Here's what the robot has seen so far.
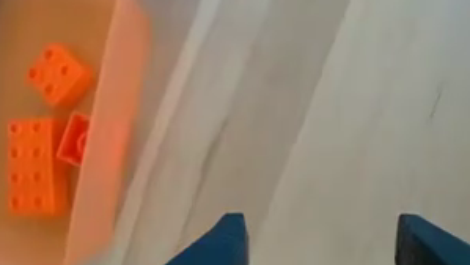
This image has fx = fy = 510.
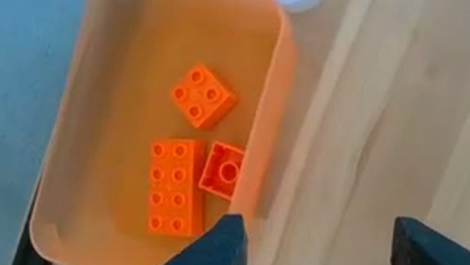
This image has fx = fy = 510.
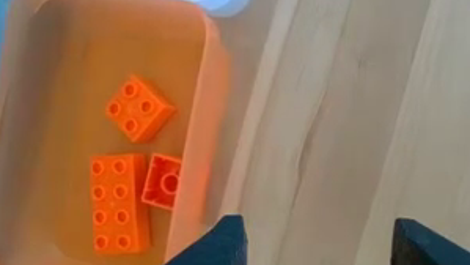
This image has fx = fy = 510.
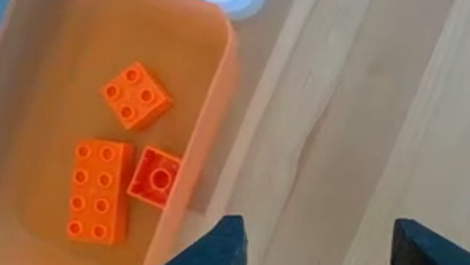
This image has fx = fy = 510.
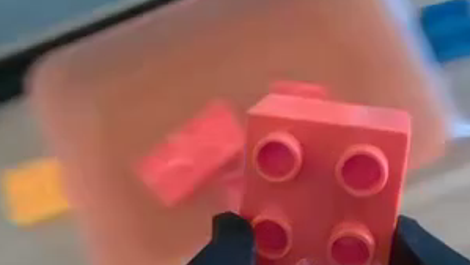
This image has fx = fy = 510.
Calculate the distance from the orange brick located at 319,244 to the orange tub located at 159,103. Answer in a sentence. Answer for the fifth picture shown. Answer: Measured in 3D, the distance from the orange brick located at 319,244 to the orange tub located at 159,103 is 23.5 cm.
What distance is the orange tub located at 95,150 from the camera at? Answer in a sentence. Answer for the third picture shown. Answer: The distance between the lens and the orange tub located at 95,150 is 36.9 cm.
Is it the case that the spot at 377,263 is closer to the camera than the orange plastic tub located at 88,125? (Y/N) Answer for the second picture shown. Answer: Y
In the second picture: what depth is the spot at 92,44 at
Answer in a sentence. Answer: In camera coordinates, the spot at 92,44 has a depth of 34.7 cm.
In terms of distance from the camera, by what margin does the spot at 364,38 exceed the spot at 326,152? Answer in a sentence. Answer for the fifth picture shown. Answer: How much farther the spot at 364,38 is than the spot at 326,152 from the camera: 21.1 cm.
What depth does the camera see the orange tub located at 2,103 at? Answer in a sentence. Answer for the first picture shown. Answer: From where the picture was taken, the orange tub located at 2,103 is about 38.1 cm away.
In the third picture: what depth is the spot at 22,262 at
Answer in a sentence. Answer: The distance from the camera to the spot at 22,262 is 37.4 cm.
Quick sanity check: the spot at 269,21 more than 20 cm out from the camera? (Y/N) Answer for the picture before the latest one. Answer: Y
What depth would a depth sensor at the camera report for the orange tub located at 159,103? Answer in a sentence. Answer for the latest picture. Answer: The depth of the orange tub located at 159,103 is 32.2 cm.
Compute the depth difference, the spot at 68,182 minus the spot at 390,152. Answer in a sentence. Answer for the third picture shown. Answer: The spot at 68,182 sits deeper in the scene than the spot at 390,152, by 6.3 cm.
